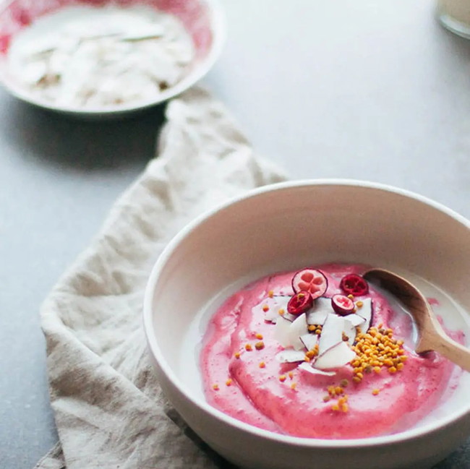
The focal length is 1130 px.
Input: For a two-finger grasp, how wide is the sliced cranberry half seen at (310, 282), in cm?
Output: Edge to edge, the sliced cranberry half seen at (310, 282) spans 1.5 cm.
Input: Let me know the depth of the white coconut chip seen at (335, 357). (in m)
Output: The distance from the camera to the white coconut chip seen at (335, 357) is 0.443 m.
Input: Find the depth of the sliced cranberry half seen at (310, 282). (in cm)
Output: The distance between the lens and the sliced cranberry half seen at (310, 282) is 48.2 cm.
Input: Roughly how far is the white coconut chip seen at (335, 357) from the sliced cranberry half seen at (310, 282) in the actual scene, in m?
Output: Going straight from the white coconut chip seen at (335, 357) to the sliced cranberry half seen at (310, 282) covers 0.048 m.
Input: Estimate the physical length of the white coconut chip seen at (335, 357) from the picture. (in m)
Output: Lengthwise, the white coconut chip seen at (335, 357) comes in at around 0.016 m.
